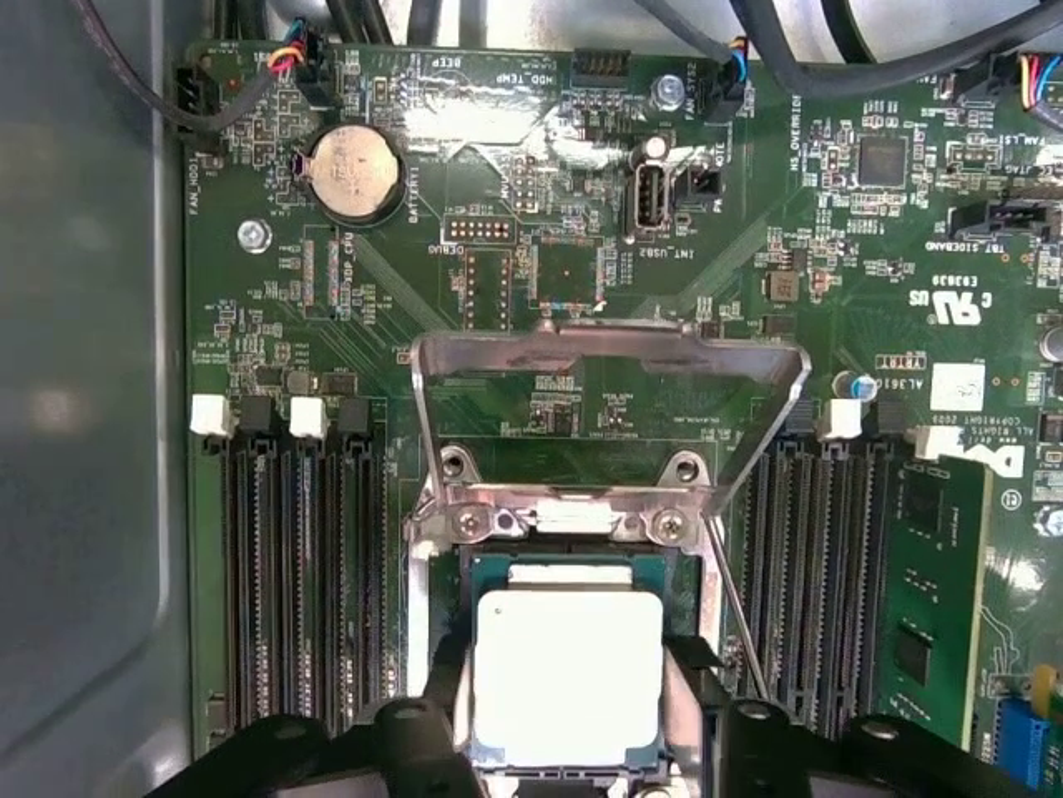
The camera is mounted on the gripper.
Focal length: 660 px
the coin battery near [359, 173]_width: 2.2 cm.
Euclidean distance the green motherboard near [548, 310] to the cpu near [568, 672]: 8.5 cm.
the green motherboard near [548, 310] camera depth: 15.7 cm.
